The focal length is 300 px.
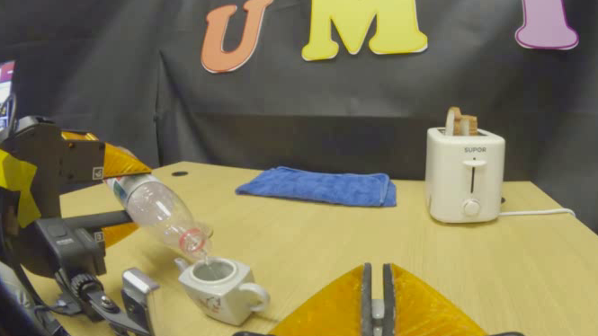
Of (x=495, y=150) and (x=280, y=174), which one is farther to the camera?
(x=280, y=174)

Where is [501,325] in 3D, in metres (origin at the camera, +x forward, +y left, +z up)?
(0.190, -0.175, -0.174)

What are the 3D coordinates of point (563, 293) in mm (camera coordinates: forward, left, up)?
(198, -276, -166)

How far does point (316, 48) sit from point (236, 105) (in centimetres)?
36.7

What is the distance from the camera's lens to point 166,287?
0.316m

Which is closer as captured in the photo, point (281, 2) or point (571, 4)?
point (571, 4)

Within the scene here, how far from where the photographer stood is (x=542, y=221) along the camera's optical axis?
38.1 cm

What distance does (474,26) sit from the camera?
515 mm

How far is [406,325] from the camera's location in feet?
0.276

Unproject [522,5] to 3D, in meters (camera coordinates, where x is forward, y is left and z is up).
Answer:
(0.420, -0.460, 0.420)

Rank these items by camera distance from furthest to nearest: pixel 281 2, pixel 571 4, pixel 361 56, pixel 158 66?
pixel 158 66 > pixel 281 2 > pixel 361 56 > pixel 571 4

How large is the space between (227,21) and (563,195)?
1284 mm

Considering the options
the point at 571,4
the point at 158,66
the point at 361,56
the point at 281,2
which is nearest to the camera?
the point at 571,4

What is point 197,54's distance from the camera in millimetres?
1113

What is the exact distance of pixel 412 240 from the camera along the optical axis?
16.33 inches

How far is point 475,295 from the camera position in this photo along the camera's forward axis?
0.251 meters

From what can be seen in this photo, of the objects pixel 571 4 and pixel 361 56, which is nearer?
pixel 571 4

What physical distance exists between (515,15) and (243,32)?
0.867 metres

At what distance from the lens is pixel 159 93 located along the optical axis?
4.126 ft

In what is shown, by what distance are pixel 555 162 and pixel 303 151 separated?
696mm

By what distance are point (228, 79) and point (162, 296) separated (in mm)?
894

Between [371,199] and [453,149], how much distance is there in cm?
22.7

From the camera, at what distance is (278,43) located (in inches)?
34.32
